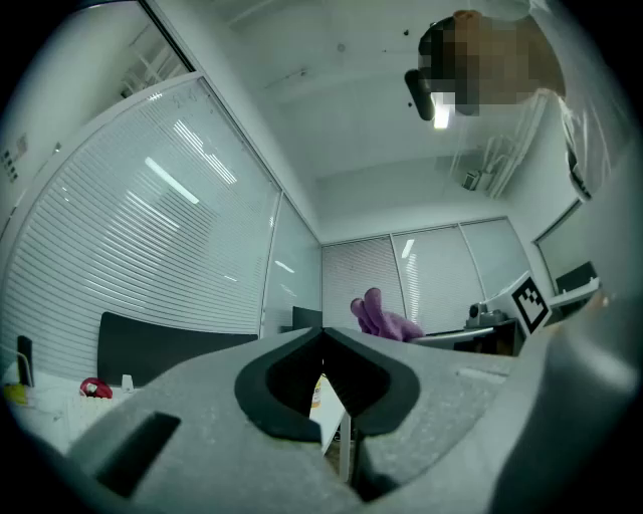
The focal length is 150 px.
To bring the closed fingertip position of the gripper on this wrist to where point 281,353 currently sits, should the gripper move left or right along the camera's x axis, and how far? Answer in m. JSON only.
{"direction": "left", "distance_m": 0.028}

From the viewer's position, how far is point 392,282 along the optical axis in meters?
2.088

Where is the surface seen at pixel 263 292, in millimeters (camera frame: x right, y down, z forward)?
(-431, 276, 1054)

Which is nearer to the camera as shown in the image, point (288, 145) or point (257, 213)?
point (257, 213)

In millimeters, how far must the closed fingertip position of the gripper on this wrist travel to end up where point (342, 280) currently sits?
2279

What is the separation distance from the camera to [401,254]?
220.5 cm

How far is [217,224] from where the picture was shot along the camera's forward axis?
76.2 centimetres

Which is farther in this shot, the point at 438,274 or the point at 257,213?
the point at 438,274

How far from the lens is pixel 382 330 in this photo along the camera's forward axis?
14.3 cm

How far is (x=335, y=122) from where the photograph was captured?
206.4 cm

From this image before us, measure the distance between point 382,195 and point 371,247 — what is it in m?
1.092

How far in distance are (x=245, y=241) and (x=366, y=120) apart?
8.967 ft

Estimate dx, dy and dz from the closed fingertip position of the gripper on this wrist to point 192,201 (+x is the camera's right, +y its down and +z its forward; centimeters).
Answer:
(-66.9, -32.8, 49.8)

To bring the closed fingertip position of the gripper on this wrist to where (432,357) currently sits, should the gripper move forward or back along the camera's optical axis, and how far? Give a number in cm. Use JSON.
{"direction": "back", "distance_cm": 5.8}

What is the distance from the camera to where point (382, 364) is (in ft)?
0.180

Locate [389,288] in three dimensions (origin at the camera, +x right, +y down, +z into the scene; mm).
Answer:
(969, 488, 2068)

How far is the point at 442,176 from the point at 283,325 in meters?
3.765

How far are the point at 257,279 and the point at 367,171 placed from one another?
315.1 centimetres

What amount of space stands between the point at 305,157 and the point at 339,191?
3.132ft

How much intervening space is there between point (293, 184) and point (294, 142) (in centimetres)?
98.7

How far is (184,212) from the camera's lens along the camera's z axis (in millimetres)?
564

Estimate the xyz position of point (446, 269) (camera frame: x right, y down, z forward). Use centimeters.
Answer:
(186.0, 21.7, 190.0)

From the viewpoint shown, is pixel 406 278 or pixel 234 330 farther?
pixel 406 278

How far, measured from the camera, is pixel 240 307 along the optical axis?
825 millimetres

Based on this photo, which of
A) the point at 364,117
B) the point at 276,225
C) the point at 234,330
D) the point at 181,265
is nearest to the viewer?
the point at 181,265

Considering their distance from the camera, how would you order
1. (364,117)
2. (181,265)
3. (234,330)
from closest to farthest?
(181,265) → (234,330) → (364,117)

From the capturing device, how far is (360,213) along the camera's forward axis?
2652mm
